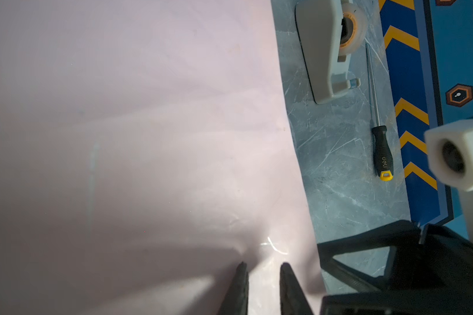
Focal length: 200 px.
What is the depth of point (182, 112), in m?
0.07
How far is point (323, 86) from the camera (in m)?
0.25
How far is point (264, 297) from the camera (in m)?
0.10
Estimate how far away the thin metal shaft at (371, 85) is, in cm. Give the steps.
True span ≈ 15.2 cm
Edges: (366, 42), (377, 125)
Apparent span = sqrt((377 - 366)^2 + (125 - 42)^2) = 84 px
Distance = focal length * true span / apparent span = 200 * 15.2 / 84 = 36.2 cm
